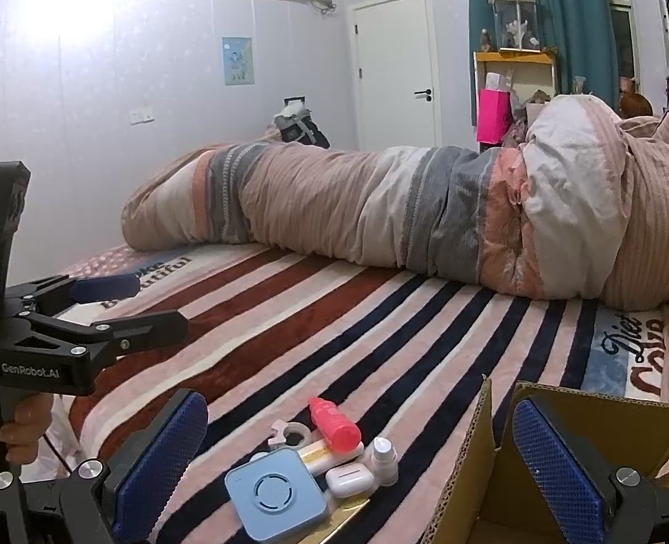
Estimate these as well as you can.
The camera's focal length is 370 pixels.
Q1. quick check: pixel [325, 12] or the open cardboard box seen at [482, 525] closer to cam?
A1. the open cardboard box seen at [482, 525]

Q2. Which object, pixel [120, 405] or pixel [592, 399], has more distance to the camera?
A2. pixel [120, 405]

Q3. Please determine whether pixel [543, 171] is closer to the camera than pixel [280, 82]. True or false?
A3. true

